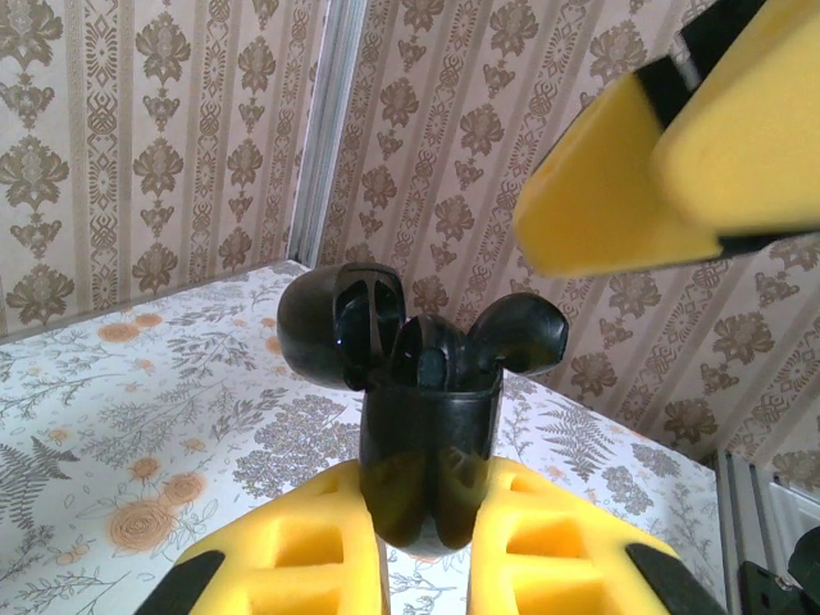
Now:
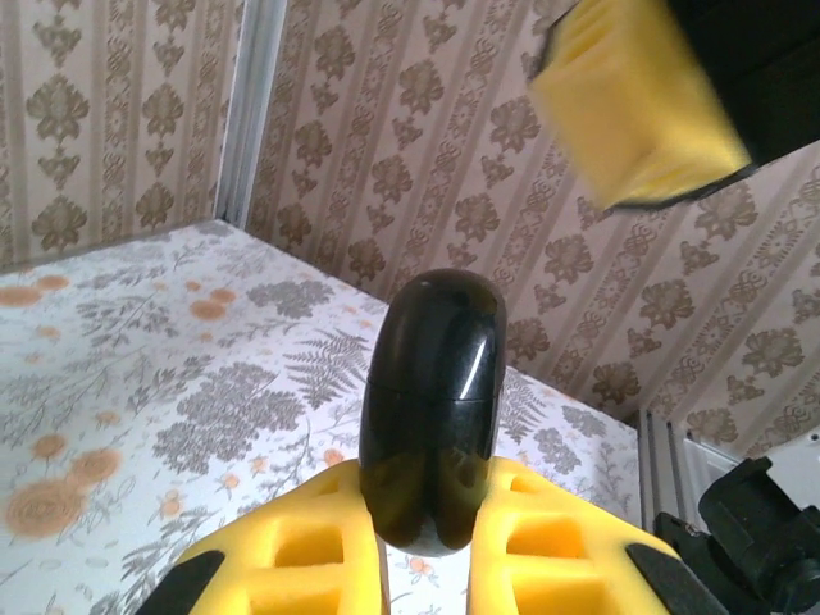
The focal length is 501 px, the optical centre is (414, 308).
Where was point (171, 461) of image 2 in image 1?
[249, 487]
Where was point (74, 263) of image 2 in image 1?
[166, 302]
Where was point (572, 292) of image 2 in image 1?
[638, 326]
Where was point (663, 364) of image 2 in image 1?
[741, 401]
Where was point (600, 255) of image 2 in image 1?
[667, 288]
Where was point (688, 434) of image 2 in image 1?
[775, 478]
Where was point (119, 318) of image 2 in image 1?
[204, 352]
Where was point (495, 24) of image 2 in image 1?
[553, 67]
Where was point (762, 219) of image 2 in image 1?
out of view
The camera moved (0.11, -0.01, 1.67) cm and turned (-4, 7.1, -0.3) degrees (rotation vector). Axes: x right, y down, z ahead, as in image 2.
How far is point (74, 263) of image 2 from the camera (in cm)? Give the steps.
In image 1: (166, 302)
Lens distortion: small
Without the rotation = (166, 302) rotated by (4, -7.1, 0.3) degrees = (82, 264)
Shift in x = 82 − 74 = 8 px, too small to triangulate
Depth by eye ≈ 58.0 cm
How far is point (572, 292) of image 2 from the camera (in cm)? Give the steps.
In image 1: (638, 326)
Lens distortion: small
Without the rotation = (638, 326) rotated by (4, -7.1, 0.3) degrees = (567, 292)
Shift in x = 567 − 572 = -5 px, too small to triangulate
Depth by eye ≈ 70.0 cm
